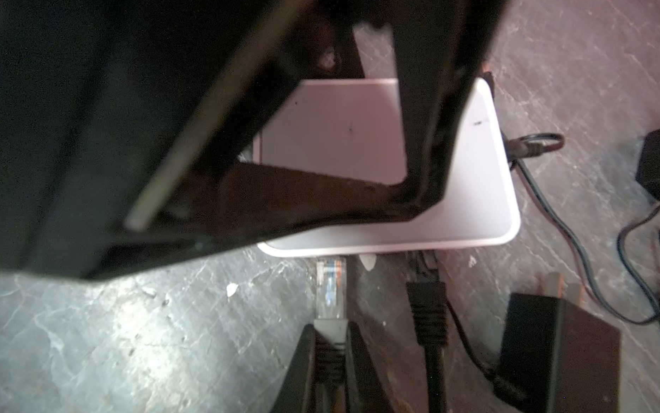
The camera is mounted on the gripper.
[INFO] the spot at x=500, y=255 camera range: 5.4 inches
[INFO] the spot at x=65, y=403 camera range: 3.2 inches
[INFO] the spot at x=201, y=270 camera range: 3.9 inches
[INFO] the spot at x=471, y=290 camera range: 5.0 inches
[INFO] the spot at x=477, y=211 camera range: 3.6 inches
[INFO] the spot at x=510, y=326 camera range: 4.9 inches
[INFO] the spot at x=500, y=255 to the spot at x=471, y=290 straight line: 1.1 inches
